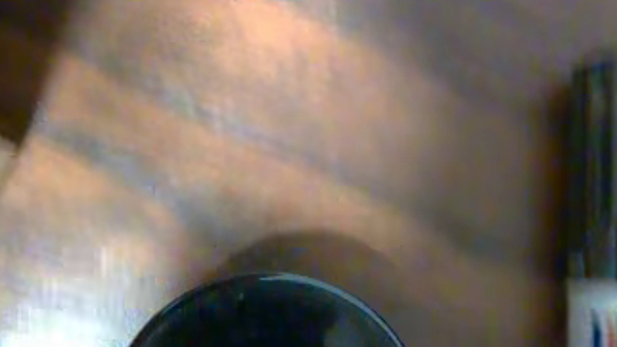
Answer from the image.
How far does the camera sit from the surface at column 489, row 31? 11.6 cm
What's the distance from my viewpoint to the surface at column 16, row 202? 10.1 cm
Let me know the depth of the surface at column 560, row 200. 11.3 cm
How far is the surface at column 194, row 48 from me, looking through this camera? 10.9 cm
20 cm — is the surface at column 495, row 213 closer than that to the camera? Answer yes or no. yes
